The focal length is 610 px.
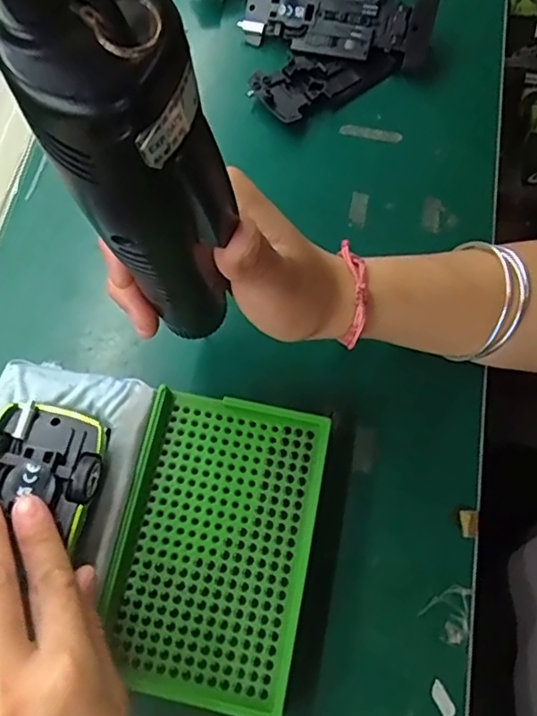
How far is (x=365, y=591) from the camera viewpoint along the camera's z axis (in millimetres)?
312

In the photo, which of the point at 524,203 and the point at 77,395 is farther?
the point at 524,203

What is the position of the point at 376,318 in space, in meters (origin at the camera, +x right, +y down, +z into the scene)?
(0.051, -0.019, 0.290)

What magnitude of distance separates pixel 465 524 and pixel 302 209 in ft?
0.68

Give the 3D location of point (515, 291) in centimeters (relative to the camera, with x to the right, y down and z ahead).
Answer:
(12.3, -3.3, 30.7)

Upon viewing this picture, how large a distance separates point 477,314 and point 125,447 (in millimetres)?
186

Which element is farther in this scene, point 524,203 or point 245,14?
point 524,203

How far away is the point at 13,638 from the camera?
0.741 feet

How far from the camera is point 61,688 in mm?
219

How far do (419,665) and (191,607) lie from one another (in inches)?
4.39

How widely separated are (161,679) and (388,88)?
14.55 inches

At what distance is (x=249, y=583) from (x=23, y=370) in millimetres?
157

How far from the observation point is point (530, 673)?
331 millimetres

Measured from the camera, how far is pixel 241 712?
0.27m

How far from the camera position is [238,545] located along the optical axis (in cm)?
30.6

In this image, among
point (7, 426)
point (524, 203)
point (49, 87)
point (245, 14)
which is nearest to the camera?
point (49, 87)

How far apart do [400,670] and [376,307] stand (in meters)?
0.17

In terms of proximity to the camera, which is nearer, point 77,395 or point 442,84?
point 77,395

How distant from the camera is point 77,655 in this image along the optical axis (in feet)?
0.74

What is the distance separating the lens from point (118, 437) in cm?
30.6

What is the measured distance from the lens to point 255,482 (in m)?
0.32

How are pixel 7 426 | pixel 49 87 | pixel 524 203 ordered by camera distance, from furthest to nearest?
pixel 524 203
pixel 7 426
pixel 49 87

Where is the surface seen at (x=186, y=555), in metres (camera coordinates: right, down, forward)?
(-0.040, 0.097, 0.304)
